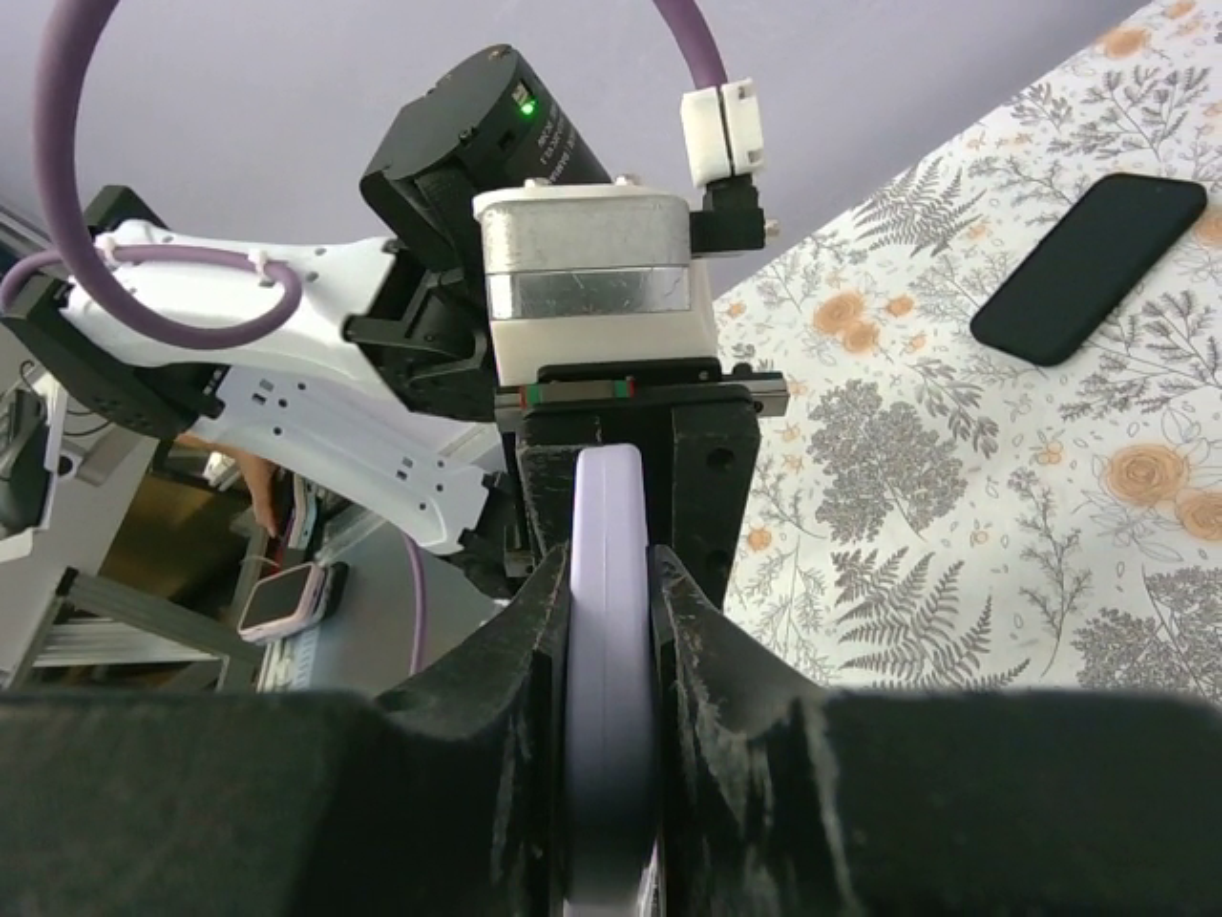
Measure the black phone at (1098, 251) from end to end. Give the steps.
True size ≈ 15.5 cm
Edge pixels: (1007, 352), (1167, 177)
Size in pixels = sqrt((1167 - 1007)^2 + (352 - 177)^2) = 237 px
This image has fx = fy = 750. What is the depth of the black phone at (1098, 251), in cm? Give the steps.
Distance = focal length * true size / size in pixels = 750 * 15.5 / 237 = 49.1 cm
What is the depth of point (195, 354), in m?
0.407
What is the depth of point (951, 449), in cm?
50.7
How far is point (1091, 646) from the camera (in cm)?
39.5
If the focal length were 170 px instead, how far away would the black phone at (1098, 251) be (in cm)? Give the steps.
Distance = focal length * true size / size in pixels = 170 * 15.5 / 237 = 11.1 cm
